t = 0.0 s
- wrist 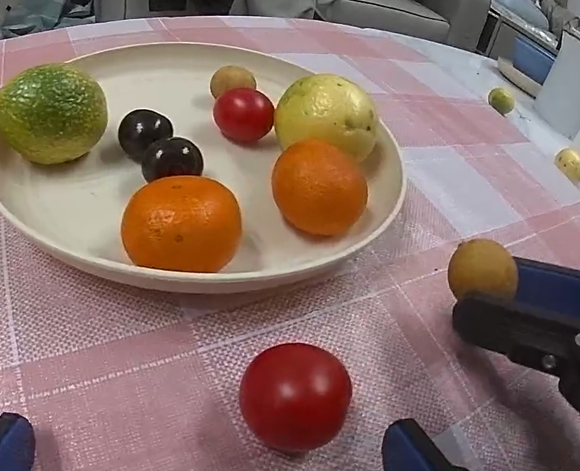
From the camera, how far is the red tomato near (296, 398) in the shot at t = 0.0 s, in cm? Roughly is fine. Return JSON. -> {"answer_cm": 10}
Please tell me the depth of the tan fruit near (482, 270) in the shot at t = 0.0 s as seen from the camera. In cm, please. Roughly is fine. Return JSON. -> {"answer_cm": 13}
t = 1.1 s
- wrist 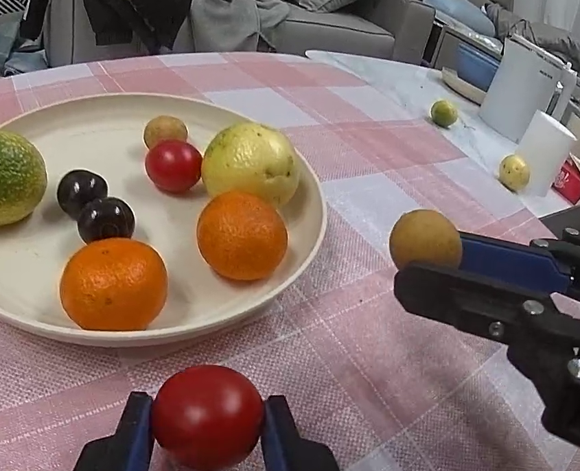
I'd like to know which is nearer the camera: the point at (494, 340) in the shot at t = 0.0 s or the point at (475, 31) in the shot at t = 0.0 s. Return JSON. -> {"answer": "point at (494, 340) in the shot at t = 0.0 s"}
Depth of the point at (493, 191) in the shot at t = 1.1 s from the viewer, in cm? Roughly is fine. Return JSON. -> {"answer_cm": 35}
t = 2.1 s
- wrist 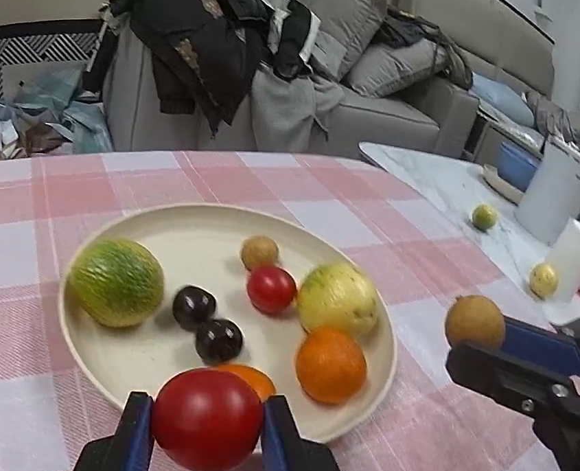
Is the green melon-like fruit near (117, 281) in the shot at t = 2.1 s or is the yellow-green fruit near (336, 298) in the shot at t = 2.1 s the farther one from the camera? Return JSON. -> {"answer": "yellow-green fruit"}
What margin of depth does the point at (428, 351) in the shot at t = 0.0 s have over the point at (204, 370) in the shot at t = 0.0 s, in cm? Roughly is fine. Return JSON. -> {"answer_cm": 3}
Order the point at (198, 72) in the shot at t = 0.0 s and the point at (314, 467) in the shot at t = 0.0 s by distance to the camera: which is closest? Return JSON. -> {"answer": "point at (314, 467) in the shot at t = 0.0 s"}
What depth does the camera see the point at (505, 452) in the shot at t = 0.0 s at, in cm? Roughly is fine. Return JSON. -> {"answer_cm": 13}
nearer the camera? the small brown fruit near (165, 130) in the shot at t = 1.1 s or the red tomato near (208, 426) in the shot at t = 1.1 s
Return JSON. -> {"answer": "red tomato"}
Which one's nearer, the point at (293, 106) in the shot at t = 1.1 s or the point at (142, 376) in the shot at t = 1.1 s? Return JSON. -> {"answer": "point at (142, 376) in the shot at t = 1.1 s"}
